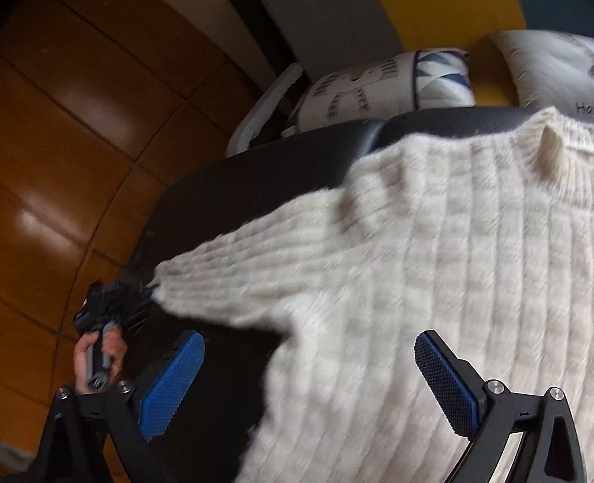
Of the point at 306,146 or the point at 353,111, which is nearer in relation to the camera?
the point at 306,146

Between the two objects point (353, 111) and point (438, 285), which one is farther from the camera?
point (353, 111)

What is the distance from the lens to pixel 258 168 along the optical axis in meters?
0.403

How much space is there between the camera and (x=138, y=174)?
0.840 m

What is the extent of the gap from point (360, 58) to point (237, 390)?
81.7cm

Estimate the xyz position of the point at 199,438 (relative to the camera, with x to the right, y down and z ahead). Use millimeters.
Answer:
(-111, 213, 201)

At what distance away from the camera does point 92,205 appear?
0.729 meters

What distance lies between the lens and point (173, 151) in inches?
36.01

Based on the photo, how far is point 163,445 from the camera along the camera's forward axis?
229 millimetres

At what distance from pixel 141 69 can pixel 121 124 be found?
0.278m

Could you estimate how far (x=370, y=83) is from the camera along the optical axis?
1.570ft

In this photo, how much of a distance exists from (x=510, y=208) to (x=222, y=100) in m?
1.198

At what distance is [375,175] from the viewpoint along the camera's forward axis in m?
0.196

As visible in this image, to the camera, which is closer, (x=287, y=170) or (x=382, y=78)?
(x=287, y=170)

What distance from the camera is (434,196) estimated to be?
0.162 metres

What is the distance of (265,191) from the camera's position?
1.143 feet

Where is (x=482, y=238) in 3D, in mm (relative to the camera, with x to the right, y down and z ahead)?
(114, -3, 127)

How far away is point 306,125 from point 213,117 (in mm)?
625

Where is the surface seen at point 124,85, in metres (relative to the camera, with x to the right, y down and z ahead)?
(-0.726, -0.659, 0.724)

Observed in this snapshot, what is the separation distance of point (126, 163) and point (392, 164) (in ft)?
3.275

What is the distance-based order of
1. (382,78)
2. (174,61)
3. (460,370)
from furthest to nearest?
(174,61) → (382,78) → (460,370)

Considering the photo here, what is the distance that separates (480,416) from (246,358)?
0.213 meters

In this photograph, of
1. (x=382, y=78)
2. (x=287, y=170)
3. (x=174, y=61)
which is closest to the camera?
(x=287, y=170)
